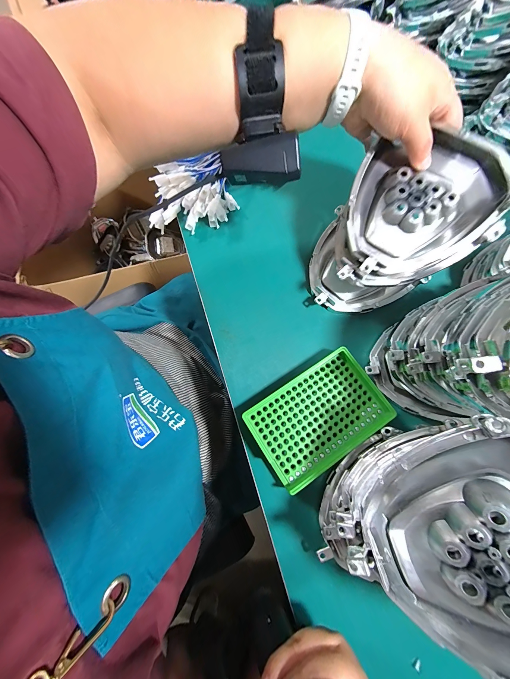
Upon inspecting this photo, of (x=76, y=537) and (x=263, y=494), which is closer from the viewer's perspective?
(x=76, y=537)

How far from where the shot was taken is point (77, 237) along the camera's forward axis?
3.232 ft

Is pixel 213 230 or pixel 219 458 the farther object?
pixel 219 458

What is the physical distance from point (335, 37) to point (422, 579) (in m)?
0.376

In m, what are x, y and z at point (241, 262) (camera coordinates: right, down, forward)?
(-0.018, -0.105, 0.334)

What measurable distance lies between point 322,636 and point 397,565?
9.2cm

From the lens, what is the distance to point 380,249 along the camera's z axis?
0.248m

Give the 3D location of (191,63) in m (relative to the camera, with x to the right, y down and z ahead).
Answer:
(-0.046, -0.200, 0.177)

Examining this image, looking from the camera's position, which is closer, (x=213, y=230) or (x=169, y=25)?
(x=169, y=25)

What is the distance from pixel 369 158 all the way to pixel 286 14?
12.8 cm

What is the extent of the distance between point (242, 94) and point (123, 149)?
107 millimetres

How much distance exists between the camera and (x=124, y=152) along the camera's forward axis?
8.24 inches

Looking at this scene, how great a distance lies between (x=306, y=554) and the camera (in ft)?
0.799

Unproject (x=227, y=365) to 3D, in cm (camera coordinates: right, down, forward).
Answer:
(-3.3, 3.2, 29.7)

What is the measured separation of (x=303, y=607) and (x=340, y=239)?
0.377 m

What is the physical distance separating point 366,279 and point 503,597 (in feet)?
0.793

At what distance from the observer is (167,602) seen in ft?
0.739

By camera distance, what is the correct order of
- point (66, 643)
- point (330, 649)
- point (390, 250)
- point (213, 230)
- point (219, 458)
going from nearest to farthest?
point (66, 643) < point (330, 649) < point (390, 250) < point (213, 230) < point (219, 458)

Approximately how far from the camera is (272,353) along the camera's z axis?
0.995 ft

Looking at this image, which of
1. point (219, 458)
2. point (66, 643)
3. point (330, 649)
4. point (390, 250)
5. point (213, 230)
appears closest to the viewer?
point (66, 643)

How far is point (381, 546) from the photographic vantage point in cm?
17.1

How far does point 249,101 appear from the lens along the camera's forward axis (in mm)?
191

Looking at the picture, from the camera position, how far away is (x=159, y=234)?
0.924m
